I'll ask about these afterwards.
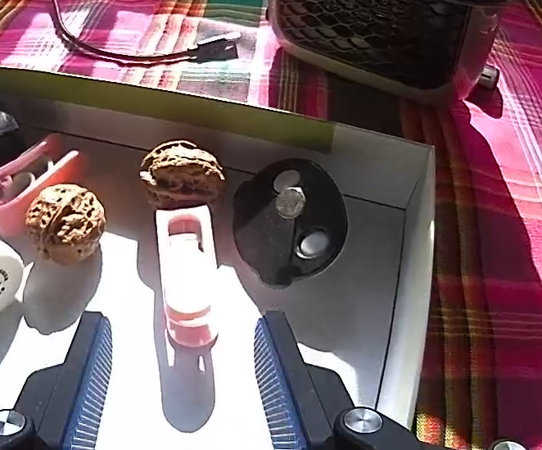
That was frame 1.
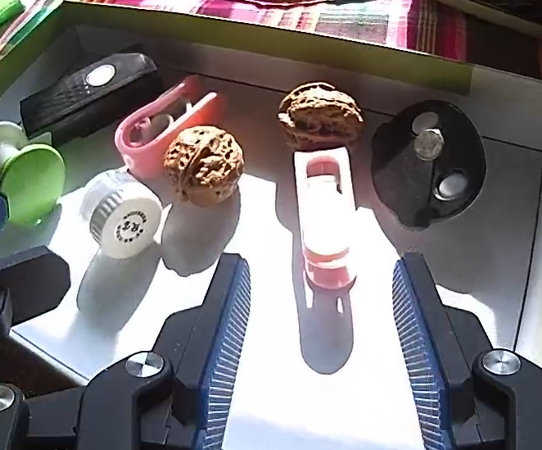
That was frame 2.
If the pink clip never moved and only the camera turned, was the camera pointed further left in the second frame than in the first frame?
yes
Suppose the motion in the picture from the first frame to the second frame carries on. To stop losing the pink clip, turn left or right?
right
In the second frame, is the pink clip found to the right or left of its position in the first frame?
right
